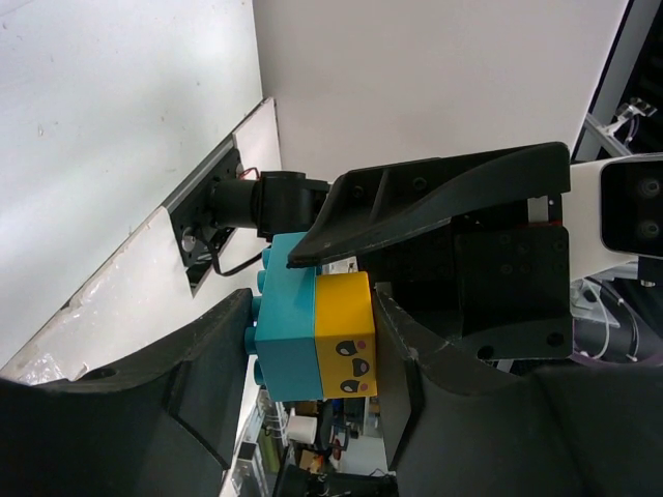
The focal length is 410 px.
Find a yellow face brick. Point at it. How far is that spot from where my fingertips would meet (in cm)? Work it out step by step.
Where the fingertips would meet: at (318, 298), depth: about 14.9 cm
Yellow face brick: at (344, 313), depth: about 13.0 cm
Ahead = object depth - fingertip depth = 13.0 - 14.9 = -1.9 cm
Right of the fingertips: about 0.9 cm
Down from the fingertips: about 0.3 cm
Total distance = sqrt(ahead^2 + right^2 + down^2) = sqrt((-1.9)^2 + 0.9^2 + 0.3^2) = 2.1 cm
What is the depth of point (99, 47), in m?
0.31
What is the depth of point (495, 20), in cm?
59.4
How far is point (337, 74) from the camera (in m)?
0.68
